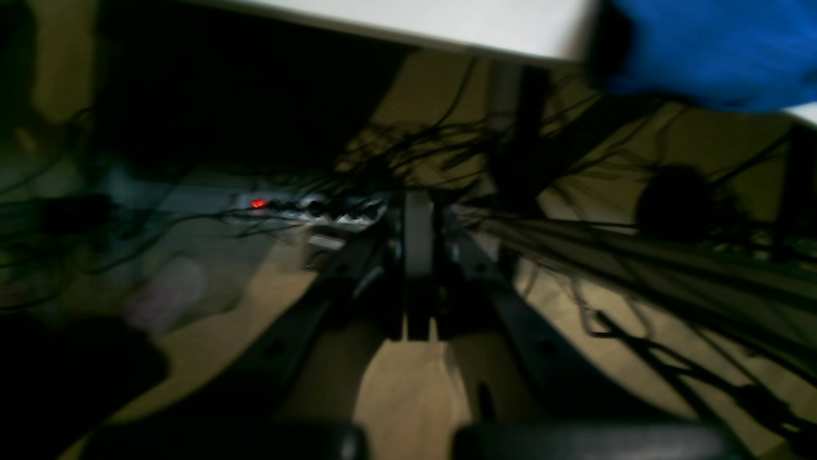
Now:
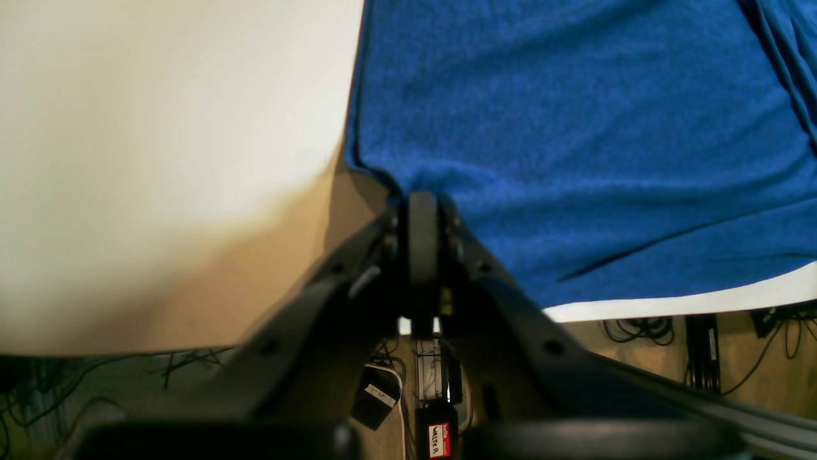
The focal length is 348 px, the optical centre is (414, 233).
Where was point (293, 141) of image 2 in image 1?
out of view
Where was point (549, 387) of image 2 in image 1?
on the gripper
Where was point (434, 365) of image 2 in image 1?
hidden
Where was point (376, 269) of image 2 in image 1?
on the gripper
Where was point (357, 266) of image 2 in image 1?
on the gripper
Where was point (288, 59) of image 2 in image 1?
out of view
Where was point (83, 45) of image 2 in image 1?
out of view
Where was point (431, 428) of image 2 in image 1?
hidden
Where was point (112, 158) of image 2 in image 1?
out of view
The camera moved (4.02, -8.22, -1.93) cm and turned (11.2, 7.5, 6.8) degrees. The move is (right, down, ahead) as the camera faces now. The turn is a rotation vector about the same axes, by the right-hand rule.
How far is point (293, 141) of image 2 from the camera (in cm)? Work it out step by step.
Same point in image 1: out of view, so can't triangulate
Depth by eye ≈ 14.6 cm
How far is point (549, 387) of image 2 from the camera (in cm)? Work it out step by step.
Same point in image 1: it moves with the camera, so can't triangulate
Depth by eye ≈ 5.4 cm
